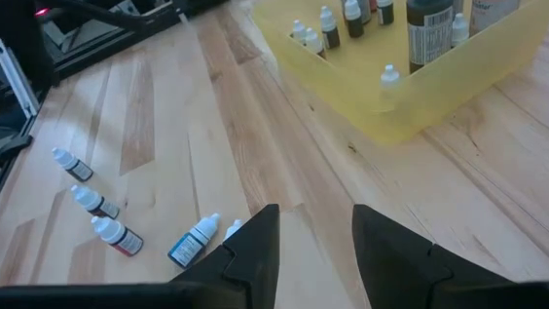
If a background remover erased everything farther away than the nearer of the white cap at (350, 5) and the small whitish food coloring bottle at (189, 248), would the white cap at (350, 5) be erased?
yes

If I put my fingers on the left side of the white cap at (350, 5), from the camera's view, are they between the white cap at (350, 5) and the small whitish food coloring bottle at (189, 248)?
yes

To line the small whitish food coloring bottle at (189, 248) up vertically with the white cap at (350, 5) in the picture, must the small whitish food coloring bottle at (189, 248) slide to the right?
yes

